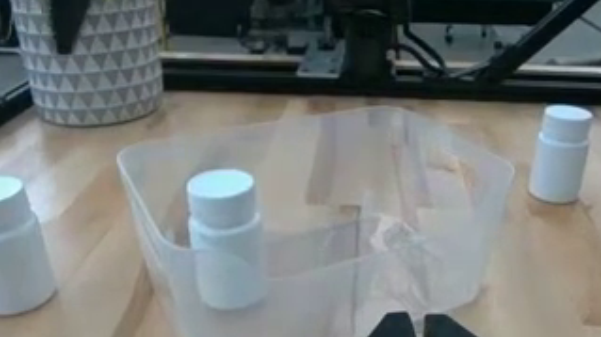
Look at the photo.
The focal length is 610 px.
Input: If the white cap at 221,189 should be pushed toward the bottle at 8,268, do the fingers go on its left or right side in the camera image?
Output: right
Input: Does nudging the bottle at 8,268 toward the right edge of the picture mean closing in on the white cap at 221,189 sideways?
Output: yes
